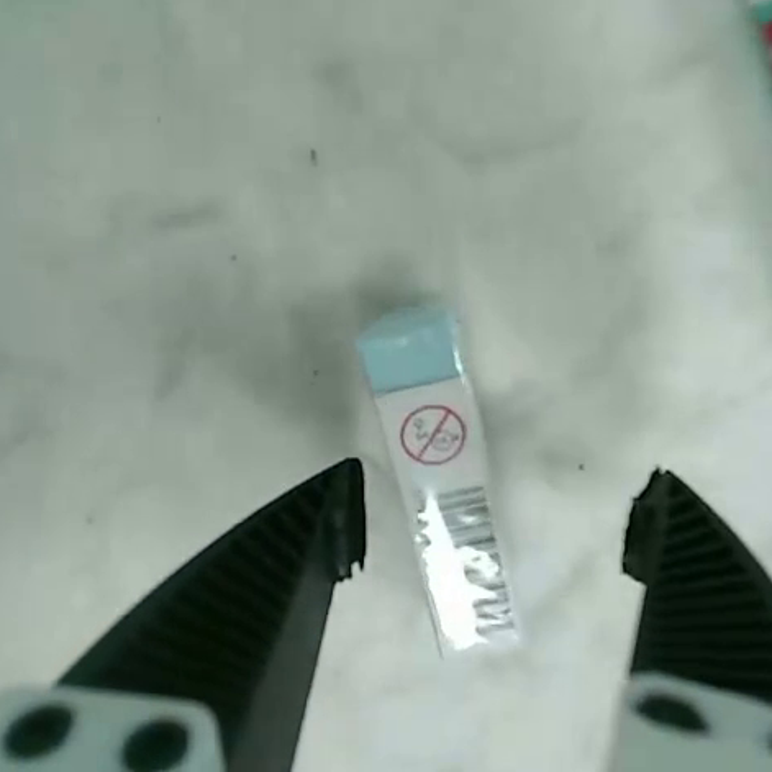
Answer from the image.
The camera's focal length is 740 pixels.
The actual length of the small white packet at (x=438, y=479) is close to 6.0 centimetres.
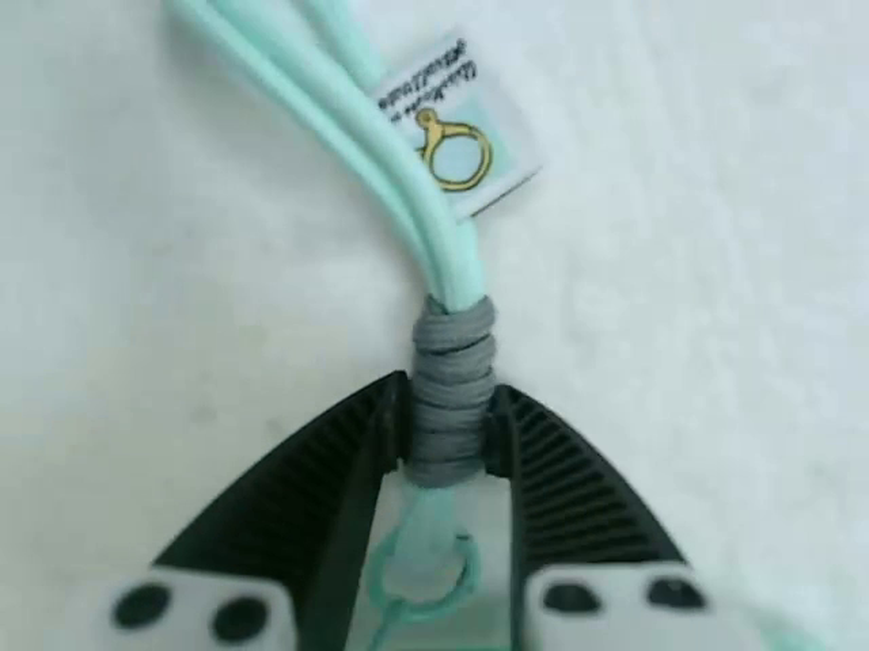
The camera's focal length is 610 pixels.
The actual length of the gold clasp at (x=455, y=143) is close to 1.8 centimetres.
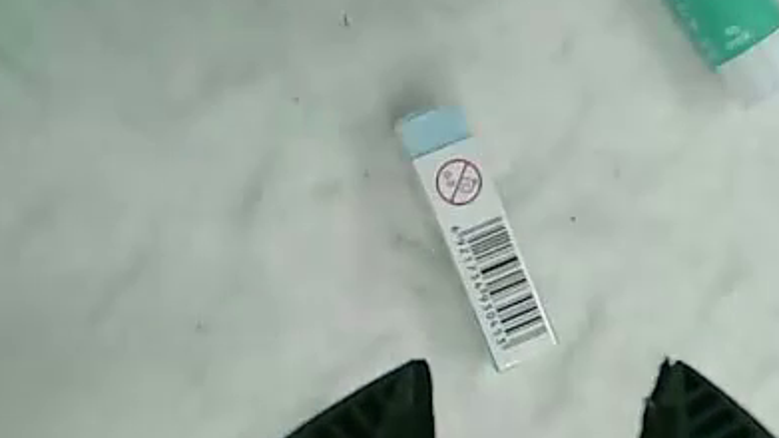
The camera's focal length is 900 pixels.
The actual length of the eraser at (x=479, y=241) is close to 5.9 centimetres.
